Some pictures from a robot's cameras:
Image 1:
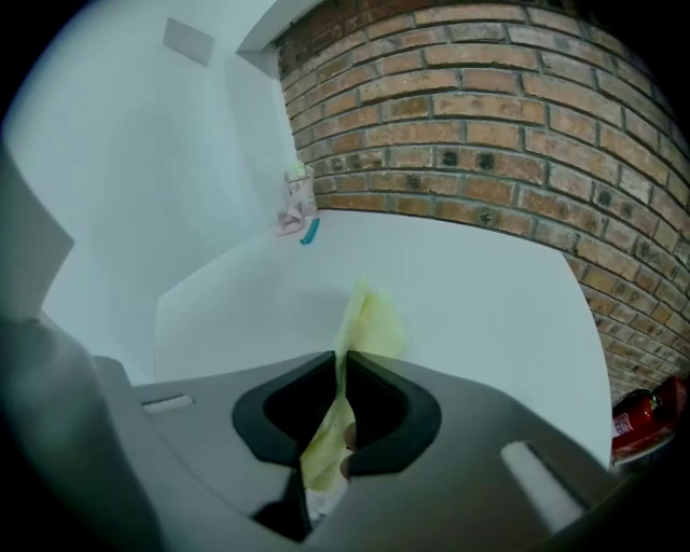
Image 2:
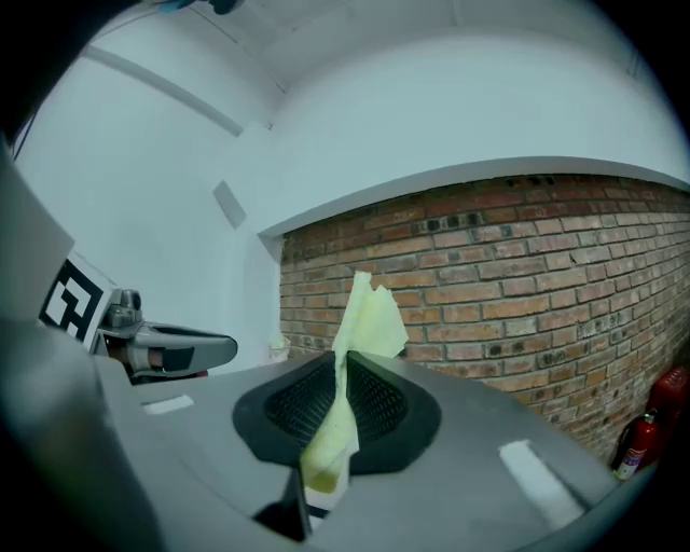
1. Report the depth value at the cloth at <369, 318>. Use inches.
4.6 inches.
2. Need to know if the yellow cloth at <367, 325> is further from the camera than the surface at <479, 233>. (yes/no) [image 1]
No.
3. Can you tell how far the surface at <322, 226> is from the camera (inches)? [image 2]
28.7 inches.
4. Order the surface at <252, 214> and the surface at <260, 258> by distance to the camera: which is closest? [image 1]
The surface at <260, 258>.
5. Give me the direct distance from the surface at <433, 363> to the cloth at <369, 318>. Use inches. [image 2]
18.8 inches.
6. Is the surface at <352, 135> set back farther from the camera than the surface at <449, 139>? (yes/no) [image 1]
Yes.
